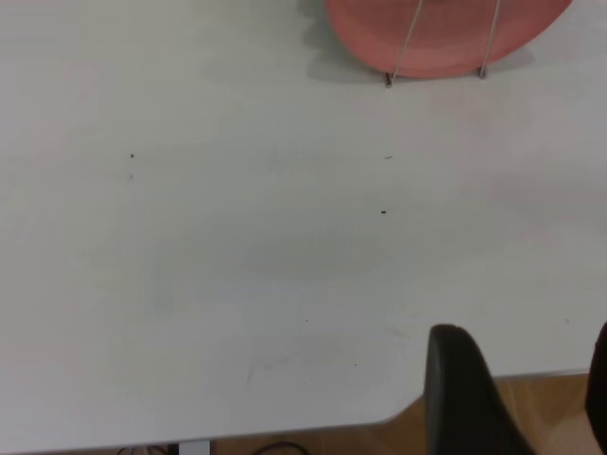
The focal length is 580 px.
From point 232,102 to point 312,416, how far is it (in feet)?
0.809

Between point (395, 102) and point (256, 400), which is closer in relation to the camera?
point (256, 400)

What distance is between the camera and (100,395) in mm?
351

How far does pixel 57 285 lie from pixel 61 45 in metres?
0.217

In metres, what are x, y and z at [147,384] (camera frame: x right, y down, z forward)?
(-0.098, 0.090, 0.352)

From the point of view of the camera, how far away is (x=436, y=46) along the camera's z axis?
1.494 ft

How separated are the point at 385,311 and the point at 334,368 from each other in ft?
0.159

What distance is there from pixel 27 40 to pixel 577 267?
0.458 m

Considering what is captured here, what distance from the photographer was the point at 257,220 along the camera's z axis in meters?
0.403

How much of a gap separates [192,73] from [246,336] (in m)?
0.227

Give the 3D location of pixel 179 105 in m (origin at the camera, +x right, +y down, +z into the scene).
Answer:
(-0.102, -0.101, 0.455)

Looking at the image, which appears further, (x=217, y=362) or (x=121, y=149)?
(x=121, y=149)

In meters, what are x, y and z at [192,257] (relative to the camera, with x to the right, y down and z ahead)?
(-0.080, 0.015, 0.393)

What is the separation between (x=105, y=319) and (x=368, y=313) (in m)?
0.168

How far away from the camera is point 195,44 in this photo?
481mm

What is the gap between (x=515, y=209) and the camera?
39.5cm

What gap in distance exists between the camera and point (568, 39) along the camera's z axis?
0.468m

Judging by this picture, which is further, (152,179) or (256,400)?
(152,179)

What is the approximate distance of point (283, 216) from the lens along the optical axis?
40.3 cm

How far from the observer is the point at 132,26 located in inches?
19.35

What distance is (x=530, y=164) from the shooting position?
0.412m
